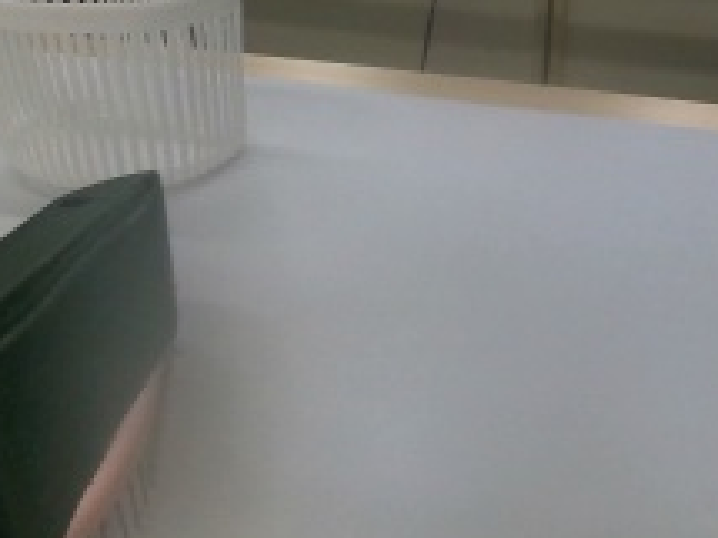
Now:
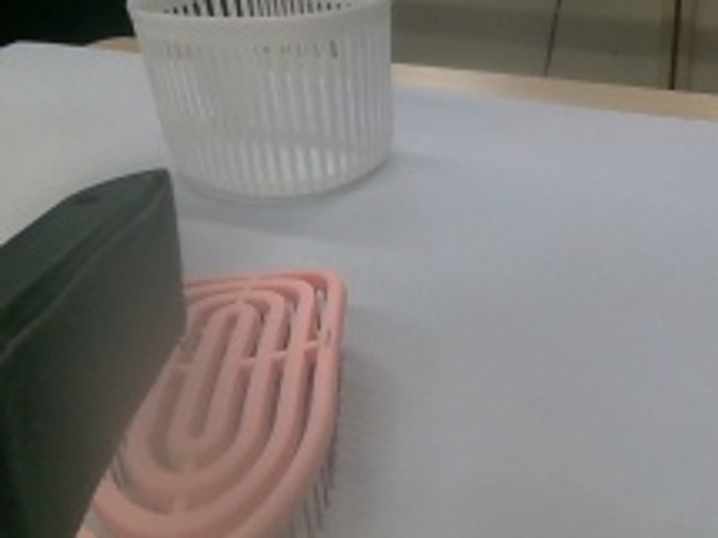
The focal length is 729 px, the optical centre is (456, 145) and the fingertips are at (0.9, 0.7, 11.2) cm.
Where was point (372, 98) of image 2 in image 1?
[222, 89]
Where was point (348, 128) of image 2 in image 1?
[197, 120]
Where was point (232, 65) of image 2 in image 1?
[67, 53]
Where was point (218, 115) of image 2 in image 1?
[52, 106]
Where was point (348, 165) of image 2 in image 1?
[197, 158]
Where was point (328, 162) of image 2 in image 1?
[175, 155]
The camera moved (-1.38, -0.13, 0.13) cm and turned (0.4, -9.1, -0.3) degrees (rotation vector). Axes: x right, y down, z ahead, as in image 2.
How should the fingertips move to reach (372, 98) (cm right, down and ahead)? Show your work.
In image 1: (222, 89)
Lens distortion: small
Corrected for the turn = (222, 89) rotated by (-0.4, 9.1, 0.3) degrees = (345, 95)
Disparity in x = 345 - 372 = -27 px
Pixels from centre = 345 - 456 = -111 px
Depth = (focal length × move right - pixels from centre × move ahead) / disparity = (729 × (-1.38) - (-111) × 0.13) / (-27) = (-1006.02 - (-14.43)) / (-27) = -991.59 / (-27) = 36.7 cm
Right of the camera = (x - centre x) × depth / focal length = (372 - 456) × 36.7 / 729 = -4.2 cm
Down from the camera = (y - centre y) × depth / focal length = (98 - 145) × 36.7 / 729 = -2.4 cm
From the fingertips = (right, down, depth) - fingertips = (-4.2, -2.4, 36.7) - (0.9, 0.7, 11.2) = (-5.1, -3.1, 25.5) cm
Between the fingers? no
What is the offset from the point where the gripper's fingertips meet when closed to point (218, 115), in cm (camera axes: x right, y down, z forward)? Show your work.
In image 1: (52, 106)
Lens distortion: small, but the point shifts too little to triangulate reliably
Estimated depth ≈ 34.5 cm
Right of the camera = (x - centre x) × depth / focal length = (218 - 456) × 34.5 / 729 = -11.3 cm
Down from the camera = (y - centre y) × depth / focal length = (115 - 145) × 34.5 / 729 = -1.4 cm
From the fingertips = (right, down, depth) - fingertips = (-11.3, -1.4, 34.5) - (0.9, 0.7, 11.2) = (-12.2, -2.1, 23.3) cm
Between the fingers? no
